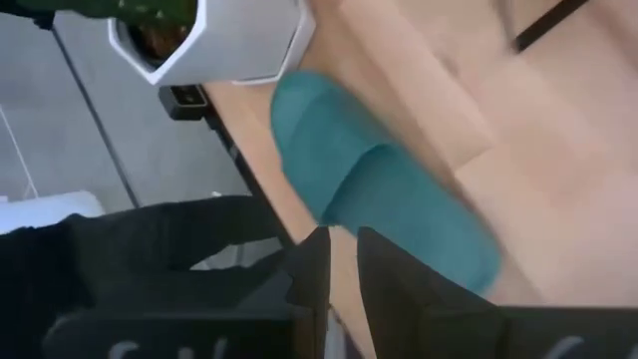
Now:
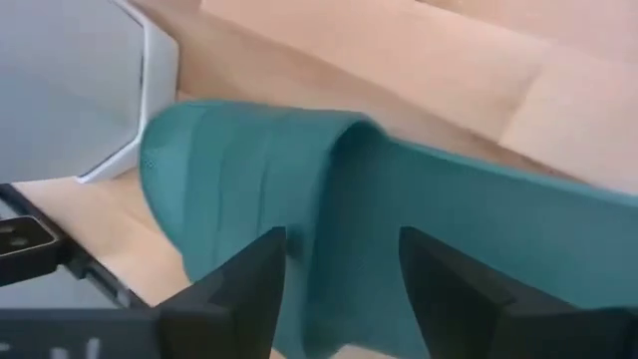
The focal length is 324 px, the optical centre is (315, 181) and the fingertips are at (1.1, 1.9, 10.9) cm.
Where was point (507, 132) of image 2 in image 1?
[459, 170]
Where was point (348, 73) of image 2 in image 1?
[400, 96]
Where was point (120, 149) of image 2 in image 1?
[265, 76]
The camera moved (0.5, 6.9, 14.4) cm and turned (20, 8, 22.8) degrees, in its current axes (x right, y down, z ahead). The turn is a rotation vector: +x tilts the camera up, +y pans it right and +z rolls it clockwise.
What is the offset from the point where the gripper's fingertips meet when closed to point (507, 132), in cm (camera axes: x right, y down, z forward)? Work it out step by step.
In image 1: (459, 170)
Lens distortion: small
Corrected for the turn = (459, 170) rotated by (-20, -8, -22.8) degrees = (418, 235)
Shift in y = 235 − 132 = 103 px
Pixels from centre = 235 − 181 = 54 px
Depth = (focal length × move down − pixels from centre × move ahead) ÷ shift = (324 × 6.9 − 54 × 14.4) ÷ 103 = (2235.6 − 777.6) ÷ 103 = 1458 ÷ 103 = 14.2 cm
Right of the camera = (x − centre x) × depth ÷ focal length = (507 − 315) × 14.2 ÷ 324 = 8.4 cm
Down from the camera = (y − centre y) × depth ÷ focal length = (132 − 181) × 14.2 ÷ 324 = -2.1 cm
From the fingertips = (right, down, depth) − fingertips = (8.4, -2.1, 14.2) − (1.1, 1.9, 10.9) = (7.3, -4.0, 3.3) cm
Is that point where the fingertips would close? no
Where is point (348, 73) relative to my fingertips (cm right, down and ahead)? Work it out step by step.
In image 1: (400, 96)
Lens distortion: small
Corrected for the turn = (400, 96) rotated by (-20, -8, -22.8) degrees = (336, 193)
Shift in y = 193 − 73 = 120 px
Pixels from centre = 193 − 181 = 12 px
Depth = (focal length × move down − pixels from centre × move ahead) ÷ shift = (324 × 6.9 − 12 × 14.4) ÷ 120 = (2235.6 − 172.8) ÷ 120 = 2062.8 ÷ 120 = 17.2 cm
Right of the camera = (x − centre x) × depth ÷ focal length = (348 − 315) × 17.2 ÷ 324 = 1.8 cm
Down from the camera = (y − centre y) × depth ÷ focal length = (73 − 181) × 17.2 ÷ 324 = -5.7 cm
From the fingertips = (right, down, depth) − fingertips = (1.8, -5.7, 17.2) − (1.1, 1.9, 10.9) = (0.7, -7.6, 6.3) cm
Is that point where the fingertips would close? no
